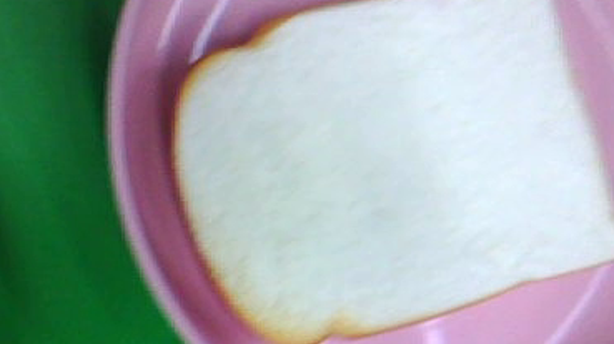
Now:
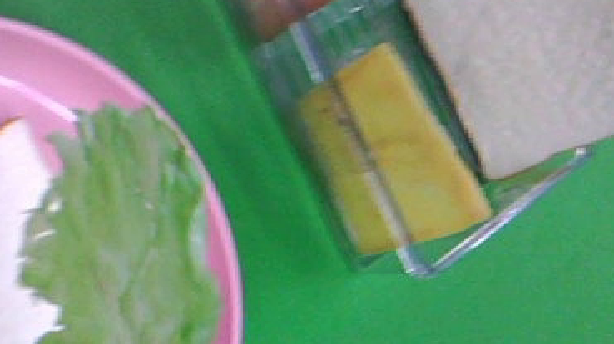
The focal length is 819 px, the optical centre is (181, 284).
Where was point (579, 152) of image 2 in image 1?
out of view
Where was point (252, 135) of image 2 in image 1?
out of view
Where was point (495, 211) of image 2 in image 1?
out of view
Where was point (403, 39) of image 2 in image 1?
out of view
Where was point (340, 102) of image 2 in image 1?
out of view
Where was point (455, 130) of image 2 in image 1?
out of view
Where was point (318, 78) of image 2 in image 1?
out of view
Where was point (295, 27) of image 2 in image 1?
out of view
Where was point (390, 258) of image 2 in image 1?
out of view
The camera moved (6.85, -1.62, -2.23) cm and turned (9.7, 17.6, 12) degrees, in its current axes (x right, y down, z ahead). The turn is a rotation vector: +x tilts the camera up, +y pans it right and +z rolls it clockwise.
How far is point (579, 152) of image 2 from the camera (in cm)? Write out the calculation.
Same point in image 1: out of view, so can't triangulate
Depth ≈ 39.9 cm
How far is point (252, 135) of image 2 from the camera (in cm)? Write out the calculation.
Same point in image 1: out of view, so can't triangulate
Depth ≈ 37.9 cm
